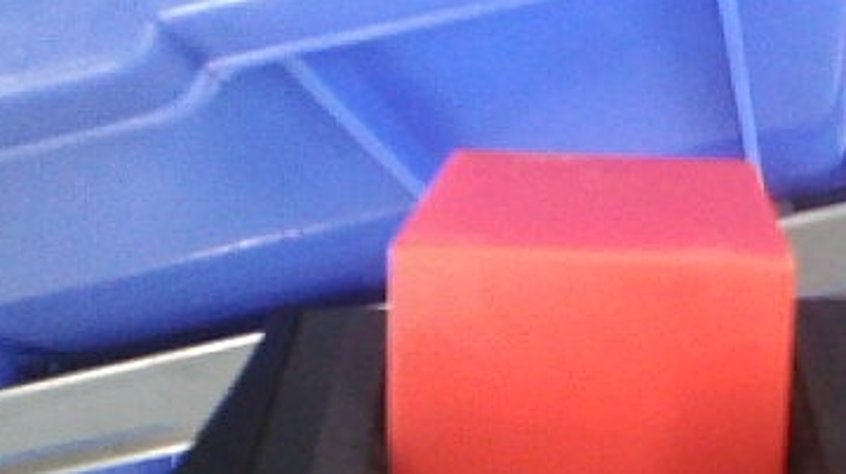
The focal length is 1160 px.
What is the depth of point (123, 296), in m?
0.273
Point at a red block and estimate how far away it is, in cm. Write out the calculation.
Location: (593, 308)
Edge pixels: (391, 384), (788, 396)
Size in pixels = √((788 − 391)² + (396 − 384)²) = 397 px
Actual size ≈ 3.2 cm
Depth = focal length × actual size / size in pixels = 1160 × 3.2 / 397 = 9.4 cm
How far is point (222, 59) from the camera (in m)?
0.162
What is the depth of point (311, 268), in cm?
27.8
